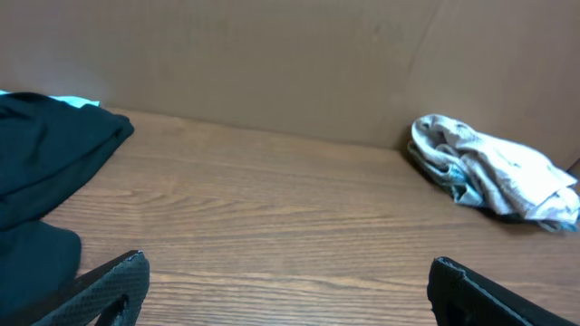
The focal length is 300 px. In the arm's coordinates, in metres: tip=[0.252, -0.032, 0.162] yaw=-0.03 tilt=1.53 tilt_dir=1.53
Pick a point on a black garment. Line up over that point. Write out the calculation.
Black garment: at (61, 139)
Spot straight below the gripper: below the image
Offset right in the image ≈ -0.281 m
Offset up in the image ≈ 0.295 m
Image right, in the arm's axes = (cos(yaw), sin(yaw)) = (cos(-0.03), sin(-0.03)) = (1.000, -0.030)
Image up, in the arm's axes = (-sin(yaw), cos(yaw)) = (0.030, 1.000)
Move = offset right × image right + offset up × image up = -0.281 × (1.000, -0.030) + 0.295 × (0.030, 1.000) = (-0.272, 0.303) m
Goal = tip + move = (0.252, -0.032) + (-0.272, 0.303) = (-0.020, 0.271) m
Distance to move = √((-0.272)² + 0.303²) = 0.407 m
Lined up before moving (within 0.02 m)? 0.407 ≥ 0.02, so no
